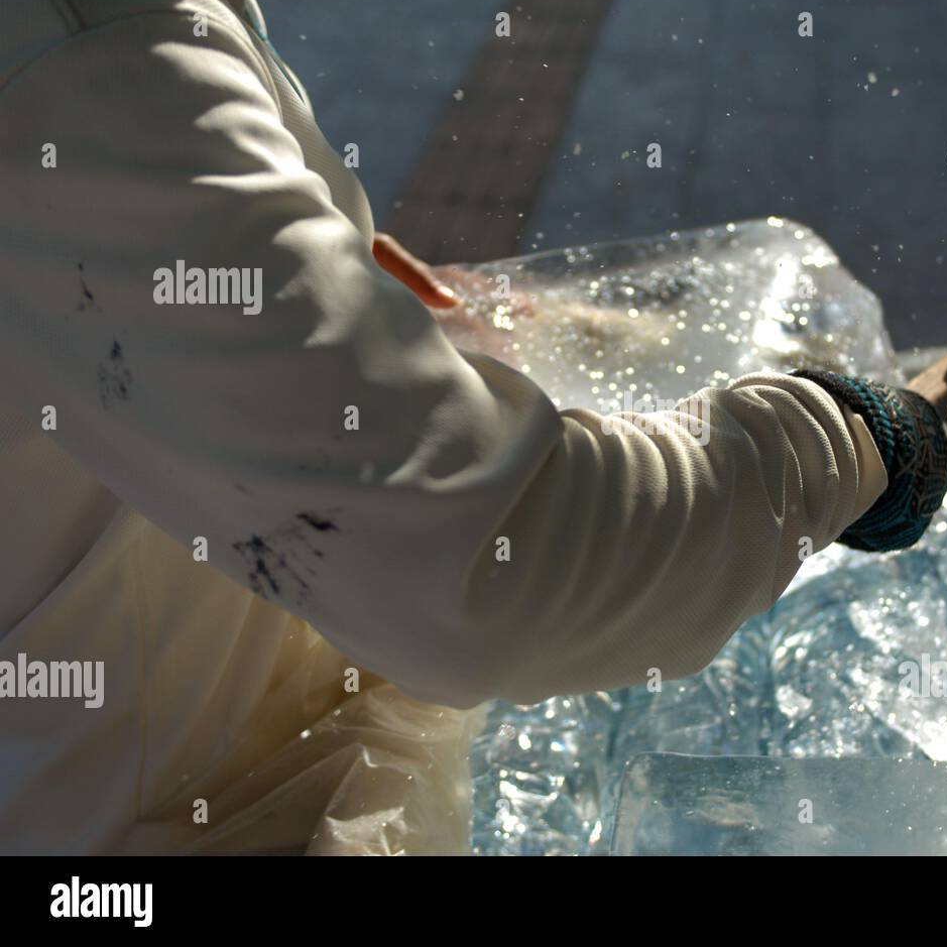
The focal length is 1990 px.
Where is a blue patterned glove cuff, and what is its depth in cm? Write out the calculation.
Pixel: (900, 457)
Endpoints: (877, 383), (913, 544)
Span in the image = sqrt((913 - 877)**2 + (544 - 383)**2) = 165 px
Real span ~ 8.8 cm
Distance = focal length * real span / span in the image = 1990 * 8.8 / 165 = 106.1 cm
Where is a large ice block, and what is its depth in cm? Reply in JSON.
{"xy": [936, 811], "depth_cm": 117.0}
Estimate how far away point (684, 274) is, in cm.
172.0
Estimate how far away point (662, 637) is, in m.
0.955
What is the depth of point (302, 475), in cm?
86.0
